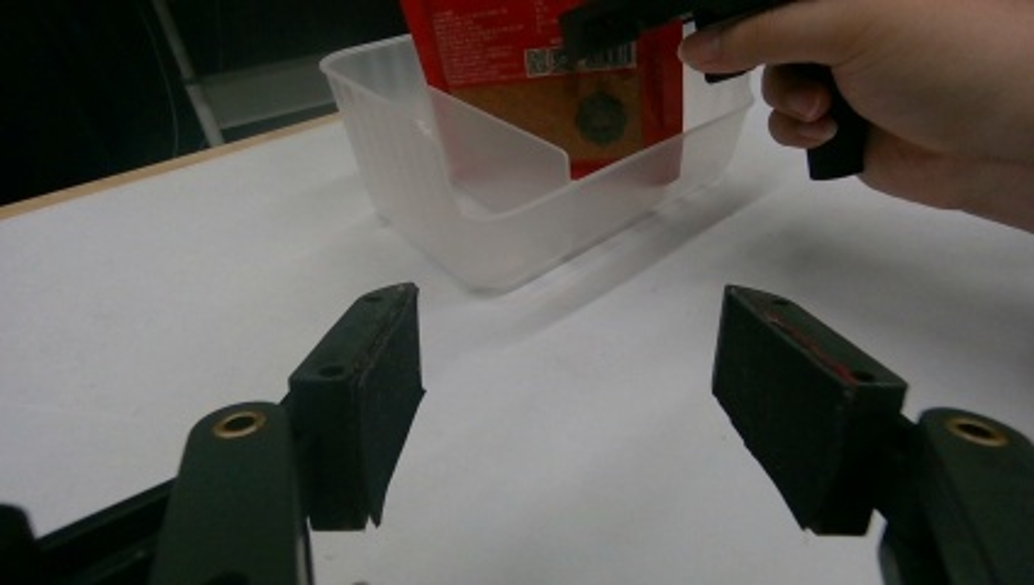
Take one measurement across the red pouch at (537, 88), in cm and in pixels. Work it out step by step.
Actual size ≈ 13.5 cm
Edges: (440, 88), (681, 88)
Size in pixels = 681 − 440 = 241 px
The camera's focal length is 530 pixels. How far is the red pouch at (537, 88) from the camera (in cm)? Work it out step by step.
Depth = focal length × actual size ÷ size in pixels = 530 × 13.5 ÷ 241 = 29.7 cm
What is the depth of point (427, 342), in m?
0.24
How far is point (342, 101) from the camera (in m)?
0.27
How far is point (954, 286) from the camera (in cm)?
26.6
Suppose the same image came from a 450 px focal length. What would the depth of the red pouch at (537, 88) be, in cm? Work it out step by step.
Depth = focal length × actual size ÷ size in pixels = 450 × 13.5 ÷ 241 = 25.2 cm
